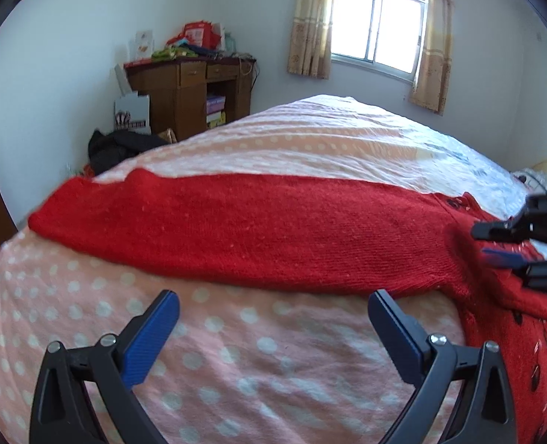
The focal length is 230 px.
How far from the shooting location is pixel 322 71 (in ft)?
5.56

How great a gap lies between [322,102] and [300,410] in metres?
0.93

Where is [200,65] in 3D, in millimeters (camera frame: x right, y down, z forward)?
(-491, -1077, 1220)

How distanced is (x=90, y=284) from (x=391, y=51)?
2.43 metres

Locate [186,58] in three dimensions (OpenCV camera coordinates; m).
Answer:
(-0.543, -1.032, 1.076)

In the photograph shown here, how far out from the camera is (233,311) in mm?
108

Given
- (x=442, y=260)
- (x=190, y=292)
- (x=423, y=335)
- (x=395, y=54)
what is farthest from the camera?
(x=395, y=54)

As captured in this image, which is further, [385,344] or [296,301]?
[296,301]

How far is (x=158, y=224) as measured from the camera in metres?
0.14

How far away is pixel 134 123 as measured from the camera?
126.9cm

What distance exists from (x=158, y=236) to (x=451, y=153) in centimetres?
83.7

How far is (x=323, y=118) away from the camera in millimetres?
476

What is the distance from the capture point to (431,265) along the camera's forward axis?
0.15 meters

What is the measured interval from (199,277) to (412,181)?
0.31 meters

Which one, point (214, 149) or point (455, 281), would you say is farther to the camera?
point (214, 149)

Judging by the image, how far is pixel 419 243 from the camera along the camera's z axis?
167mm

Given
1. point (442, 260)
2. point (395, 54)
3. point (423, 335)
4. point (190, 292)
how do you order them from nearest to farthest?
point (423, 335)
point (190, 292)
point (442, 260)
point (395, 54)

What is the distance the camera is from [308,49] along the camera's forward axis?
5.152 ft

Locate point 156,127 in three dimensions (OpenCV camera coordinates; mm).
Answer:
(-823, -672, 1349)

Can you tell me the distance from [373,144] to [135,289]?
373 millimetres

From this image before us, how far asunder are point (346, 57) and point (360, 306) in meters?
2.26

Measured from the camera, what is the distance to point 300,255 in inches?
5.48

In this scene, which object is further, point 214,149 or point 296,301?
point 214,149
